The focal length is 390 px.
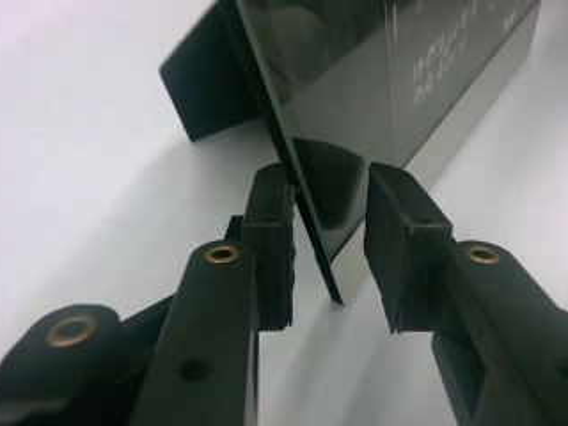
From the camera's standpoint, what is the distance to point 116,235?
15.3 cm

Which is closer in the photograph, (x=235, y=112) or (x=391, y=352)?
(x=391, y=352)

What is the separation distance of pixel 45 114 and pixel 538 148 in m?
0.226

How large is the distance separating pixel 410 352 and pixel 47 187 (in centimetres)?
15.8

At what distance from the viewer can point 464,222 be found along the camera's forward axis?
0.467 feet

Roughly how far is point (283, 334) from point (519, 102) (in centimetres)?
14.8

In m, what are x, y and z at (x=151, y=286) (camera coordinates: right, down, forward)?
(-0.047, 0.026, 0.140)

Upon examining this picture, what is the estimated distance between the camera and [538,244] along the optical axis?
13.5cm

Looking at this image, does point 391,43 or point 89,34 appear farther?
point 89,34

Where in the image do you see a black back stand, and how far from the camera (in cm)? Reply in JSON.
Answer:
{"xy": [206, 80], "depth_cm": 15.9}

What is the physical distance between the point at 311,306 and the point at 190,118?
0.094m

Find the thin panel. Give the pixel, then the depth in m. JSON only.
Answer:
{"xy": [357, 80], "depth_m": 0.089}

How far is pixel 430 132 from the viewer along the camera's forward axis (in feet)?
0.423

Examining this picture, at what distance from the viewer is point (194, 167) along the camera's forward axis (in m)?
0.166

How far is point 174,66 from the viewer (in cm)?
15.1

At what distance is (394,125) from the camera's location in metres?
0.106

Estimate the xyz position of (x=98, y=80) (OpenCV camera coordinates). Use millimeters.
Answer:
(-93, -67, 200)

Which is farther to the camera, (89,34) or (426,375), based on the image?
(89,34)

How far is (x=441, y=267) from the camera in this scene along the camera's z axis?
7.7 cm
